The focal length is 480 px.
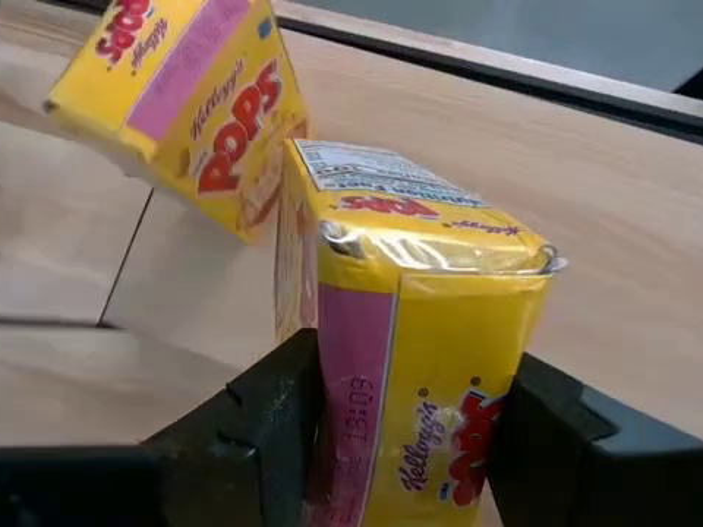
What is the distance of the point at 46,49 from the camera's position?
34.2 centimetres

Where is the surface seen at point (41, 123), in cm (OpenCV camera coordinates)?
(-22.0, -9.9, 33.3)

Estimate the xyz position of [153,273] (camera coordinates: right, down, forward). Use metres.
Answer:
(-0.112, 0.005, 0.268)

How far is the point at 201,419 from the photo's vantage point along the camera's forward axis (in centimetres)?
6.4

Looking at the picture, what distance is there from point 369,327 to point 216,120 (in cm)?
12.9

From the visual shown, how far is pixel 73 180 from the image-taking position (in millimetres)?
325

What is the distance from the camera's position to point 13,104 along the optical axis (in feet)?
1.105

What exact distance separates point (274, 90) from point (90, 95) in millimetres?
74

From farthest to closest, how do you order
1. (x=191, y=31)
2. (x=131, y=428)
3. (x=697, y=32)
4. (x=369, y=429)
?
(x=697, y=32) → (x=131, y=428) → (x=191, y=31) → (x=369, y=429)

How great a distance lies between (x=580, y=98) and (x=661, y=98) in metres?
0.053

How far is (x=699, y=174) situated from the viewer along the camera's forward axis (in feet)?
0.828

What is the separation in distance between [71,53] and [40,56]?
23 mm

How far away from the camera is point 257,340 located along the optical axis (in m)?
0.257

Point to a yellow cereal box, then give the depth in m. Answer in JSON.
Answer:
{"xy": [422, 365], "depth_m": 0.075}

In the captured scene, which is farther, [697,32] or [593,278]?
[697,32]

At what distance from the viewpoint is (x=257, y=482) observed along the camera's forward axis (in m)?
0.058

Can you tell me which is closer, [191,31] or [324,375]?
[324,375]

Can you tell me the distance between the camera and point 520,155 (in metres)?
0.260
